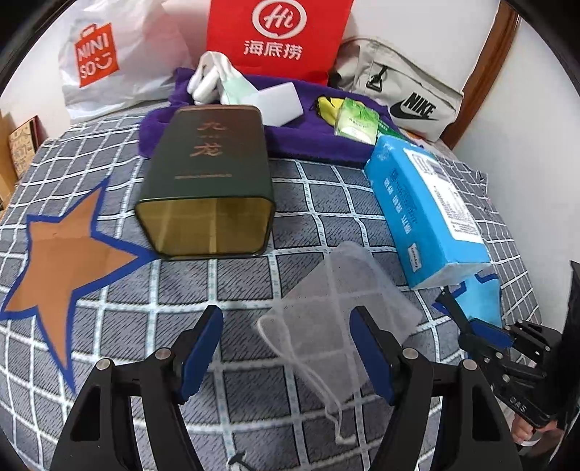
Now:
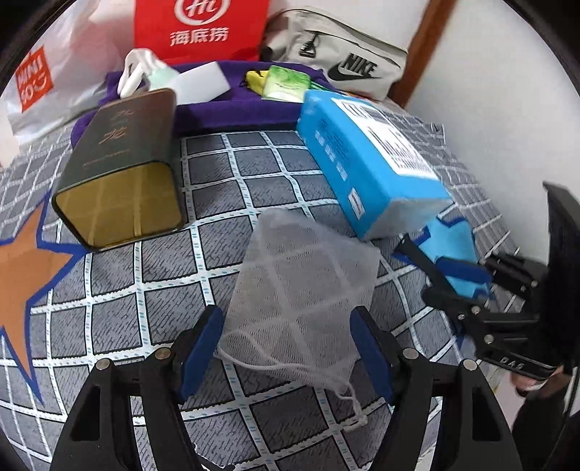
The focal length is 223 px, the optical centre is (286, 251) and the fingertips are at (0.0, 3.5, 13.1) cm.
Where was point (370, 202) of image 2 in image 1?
[427, 260]
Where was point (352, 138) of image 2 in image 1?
[420, 196]
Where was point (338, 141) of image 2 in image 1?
[407, 195]
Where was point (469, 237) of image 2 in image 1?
[497, 296]
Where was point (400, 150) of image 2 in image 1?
[457, 213]
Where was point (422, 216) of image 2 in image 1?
[464, 274]
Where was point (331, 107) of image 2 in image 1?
[403, 159]
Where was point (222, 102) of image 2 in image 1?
[301, 131]
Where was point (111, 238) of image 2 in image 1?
[184, 249]
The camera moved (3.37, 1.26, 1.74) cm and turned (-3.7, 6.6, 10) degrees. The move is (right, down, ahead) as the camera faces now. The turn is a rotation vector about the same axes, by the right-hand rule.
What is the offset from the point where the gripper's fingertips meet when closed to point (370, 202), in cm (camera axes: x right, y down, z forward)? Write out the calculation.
In image 1: (427, 260)
Lens distortion: too large to triangulate
Depth ≈ 14.3 cm
Right of the camera ≈ 5.8 cm
Down from the camera ≈ -3.4 cm
From the fingertips = (right, down, depth) - fingertips = (5.8, -3.4, 14.3) - (0.0, 3.5, 13.1) = (5.8, -6.9, 1.2) cm
Would closing now pinch that exact spot? no
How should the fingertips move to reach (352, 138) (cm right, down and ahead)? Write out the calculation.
In image 1: (420, 196)
Lens distortion: too large to triangulate
Depth ≈ 14.8 cm
Right of the camera ≈ 5.0 cm
Down from the camera ≈ -8.5 cm
From the fingertips = (right, down, depth) - fingertips = (5.0, -8.5, 14.8) - (0.0, 3.5, 13.1) = (5.0, -12.0, 1.7) cm
Would closing now pinch that exact spot? no
